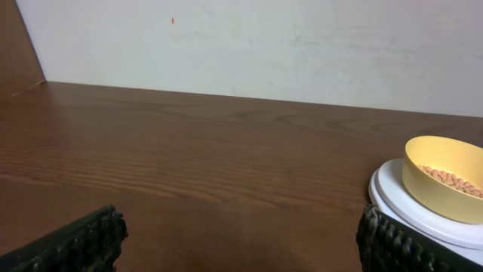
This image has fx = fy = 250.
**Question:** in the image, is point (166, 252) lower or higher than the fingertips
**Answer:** lower

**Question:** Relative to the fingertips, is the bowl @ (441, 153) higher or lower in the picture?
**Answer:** higher

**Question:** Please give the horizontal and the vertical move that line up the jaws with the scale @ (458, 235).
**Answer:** 22.3 cm right / 13.0 cm down

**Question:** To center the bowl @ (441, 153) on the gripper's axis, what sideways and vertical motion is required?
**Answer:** 26.3 cm right / 9.0 cm down

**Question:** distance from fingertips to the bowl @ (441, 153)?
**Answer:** 34.8 cm

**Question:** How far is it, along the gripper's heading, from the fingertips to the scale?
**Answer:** 11.1 cm

